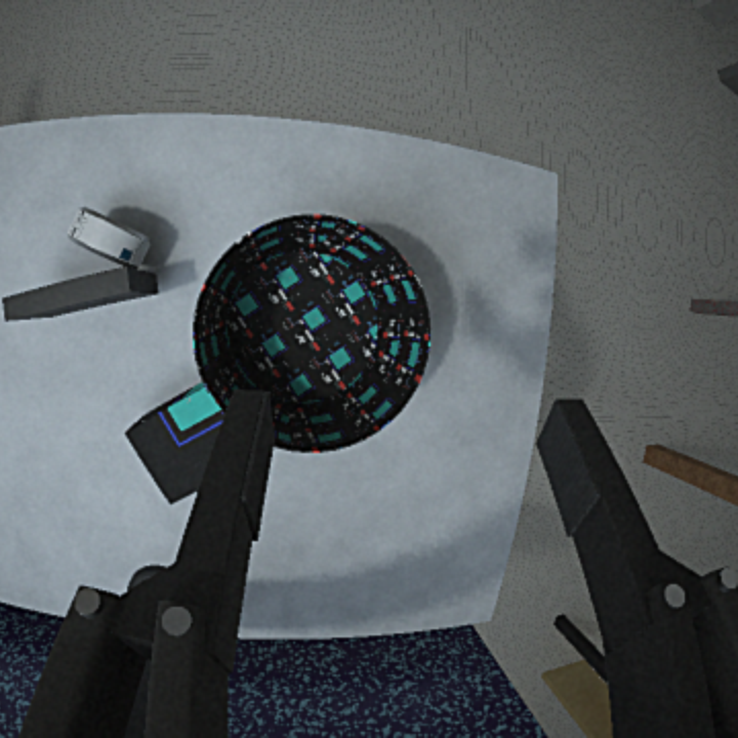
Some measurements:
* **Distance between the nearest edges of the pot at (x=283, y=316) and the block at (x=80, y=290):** 6.7 centimetres
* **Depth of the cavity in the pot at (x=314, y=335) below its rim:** 13.0 centimetres
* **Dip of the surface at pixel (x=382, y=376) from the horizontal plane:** 83 degrees
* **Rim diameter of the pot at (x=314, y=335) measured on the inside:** 18.7 centimetres
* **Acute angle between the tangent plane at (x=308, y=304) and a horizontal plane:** 0 degrees
